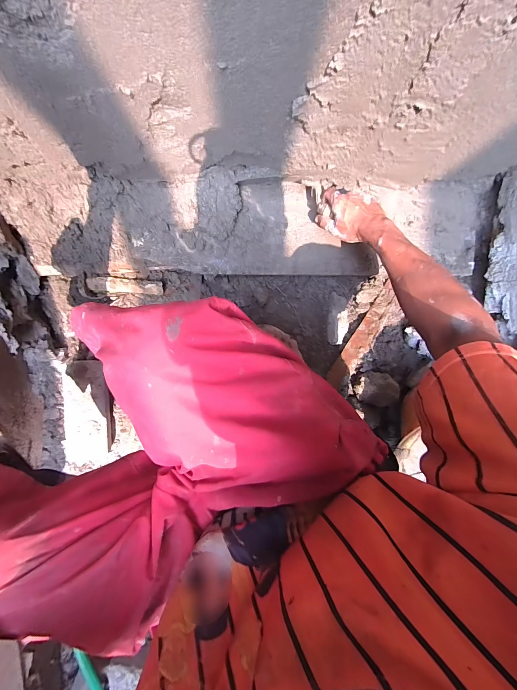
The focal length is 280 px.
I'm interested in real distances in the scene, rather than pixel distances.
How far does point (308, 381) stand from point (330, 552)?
0.529 feet

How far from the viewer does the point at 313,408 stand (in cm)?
31.4

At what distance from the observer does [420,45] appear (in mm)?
288

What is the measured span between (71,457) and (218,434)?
0.54m

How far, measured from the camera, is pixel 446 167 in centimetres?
52.3

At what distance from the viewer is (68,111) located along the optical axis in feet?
1.16

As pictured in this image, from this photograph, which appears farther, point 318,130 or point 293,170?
point 293,170

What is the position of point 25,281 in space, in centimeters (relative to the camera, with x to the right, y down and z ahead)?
(-46.9, -12.7, 56.7)

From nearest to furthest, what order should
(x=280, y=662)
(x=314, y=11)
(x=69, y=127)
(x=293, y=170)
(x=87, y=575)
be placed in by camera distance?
(x=280, y=662), (x=314, y=11), (x=87, y=575), (x=69, y=127), (x=293, y=170)

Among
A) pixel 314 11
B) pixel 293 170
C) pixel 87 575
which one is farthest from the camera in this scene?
pixel 293 170

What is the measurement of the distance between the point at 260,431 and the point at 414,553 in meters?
0.14

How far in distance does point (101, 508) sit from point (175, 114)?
0.50 meters

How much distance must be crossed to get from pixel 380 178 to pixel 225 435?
0.57m

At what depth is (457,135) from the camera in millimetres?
432

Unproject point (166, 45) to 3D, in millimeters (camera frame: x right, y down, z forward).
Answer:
(-91, -295, 279)

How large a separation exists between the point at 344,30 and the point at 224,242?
353 mm

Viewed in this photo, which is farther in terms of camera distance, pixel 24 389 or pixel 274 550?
pixel 24 389

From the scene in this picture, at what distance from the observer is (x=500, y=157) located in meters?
0.51

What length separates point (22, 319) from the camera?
566 mm

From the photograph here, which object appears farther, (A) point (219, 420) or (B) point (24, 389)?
(B) point (24, 389)

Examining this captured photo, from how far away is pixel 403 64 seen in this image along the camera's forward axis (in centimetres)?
30.7

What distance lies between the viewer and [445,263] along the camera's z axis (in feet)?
2.10

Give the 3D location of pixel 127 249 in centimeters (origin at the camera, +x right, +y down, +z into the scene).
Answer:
(-26.3, -19.3, 56.7)
